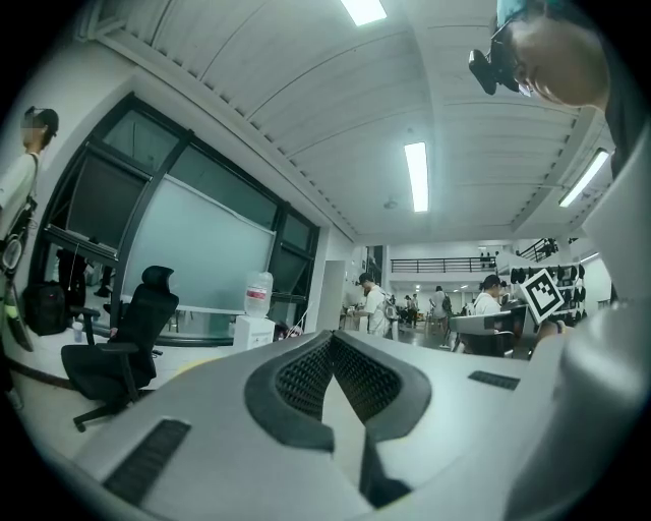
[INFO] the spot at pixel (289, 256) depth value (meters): 2.54
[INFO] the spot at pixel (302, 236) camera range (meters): 2.93
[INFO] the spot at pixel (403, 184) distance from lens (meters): 1.98
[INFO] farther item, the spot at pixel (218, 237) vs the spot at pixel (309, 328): spot at pixel (309, 328)
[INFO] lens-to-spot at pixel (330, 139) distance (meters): 1.51
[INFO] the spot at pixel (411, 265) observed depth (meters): 7.60
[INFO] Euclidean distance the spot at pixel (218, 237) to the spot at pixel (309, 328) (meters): 1.99
